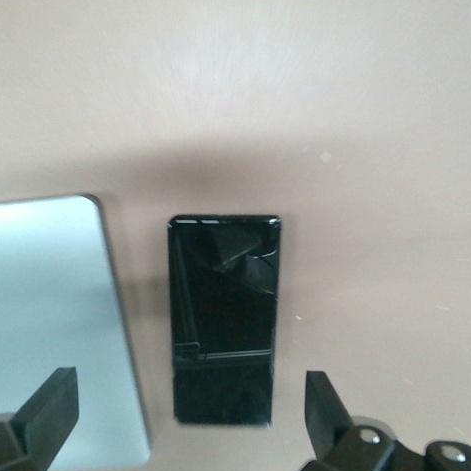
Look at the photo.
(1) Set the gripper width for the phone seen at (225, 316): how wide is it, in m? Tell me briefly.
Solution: A gripper closing on the phone seen at (225, 316) needs an opening of about 0.068 m.
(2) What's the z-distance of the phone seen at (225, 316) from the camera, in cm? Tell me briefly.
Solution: The camera sees the phone seen at (225, 316) at a depth of 25.2 cm.
